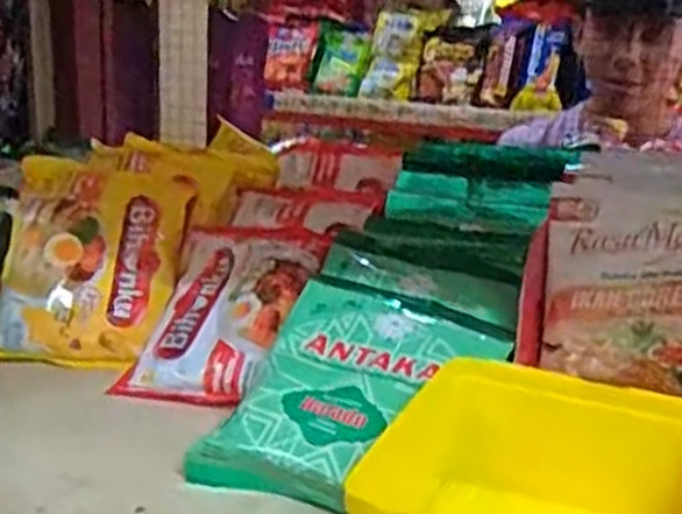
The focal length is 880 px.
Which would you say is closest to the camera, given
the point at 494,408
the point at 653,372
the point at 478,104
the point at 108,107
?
the point at 494,408

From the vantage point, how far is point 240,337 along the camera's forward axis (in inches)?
19.93

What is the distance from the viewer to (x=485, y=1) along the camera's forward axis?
192.3 cm

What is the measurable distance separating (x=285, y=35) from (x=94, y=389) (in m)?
1.541

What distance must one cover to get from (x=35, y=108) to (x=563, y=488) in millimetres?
562

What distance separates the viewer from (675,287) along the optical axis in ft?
1.423

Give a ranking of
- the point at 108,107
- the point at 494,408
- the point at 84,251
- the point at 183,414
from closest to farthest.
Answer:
the point at 494,408 → the point at 183,414 → the point at 84,251 → the point at 108,107

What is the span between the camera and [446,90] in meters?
1.801

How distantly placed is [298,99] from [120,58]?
98.7 cm

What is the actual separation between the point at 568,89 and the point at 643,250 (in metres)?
1.343

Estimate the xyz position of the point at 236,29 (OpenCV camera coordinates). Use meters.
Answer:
(-0.121, -0.264, 1.034)

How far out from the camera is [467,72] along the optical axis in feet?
5.890

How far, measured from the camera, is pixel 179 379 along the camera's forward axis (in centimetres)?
49.5

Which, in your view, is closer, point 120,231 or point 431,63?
point 120,231

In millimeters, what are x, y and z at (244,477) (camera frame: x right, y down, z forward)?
(-43, 100, 399)

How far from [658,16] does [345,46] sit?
90.4cm

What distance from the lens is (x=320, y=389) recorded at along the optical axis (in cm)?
40.9

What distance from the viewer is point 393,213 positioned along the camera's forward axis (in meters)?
0.566

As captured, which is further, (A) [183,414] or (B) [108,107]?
(B) [108,107]

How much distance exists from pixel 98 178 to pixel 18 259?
76mm

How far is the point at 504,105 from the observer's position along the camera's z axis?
68.89 inches

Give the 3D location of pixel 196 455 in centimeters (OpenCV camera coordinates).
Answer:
(-6.7, 9.1, 40.7)
